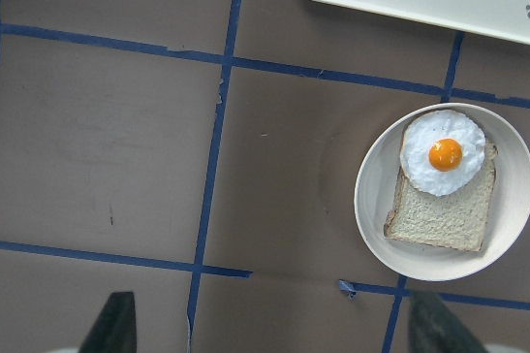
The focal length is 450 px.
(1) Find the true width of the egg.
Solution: Looks like 9.0 centimetres.
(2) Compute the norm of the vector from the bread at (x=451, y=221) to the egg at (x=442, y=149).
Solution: Roughly 8.9 centimetres in a straight line.
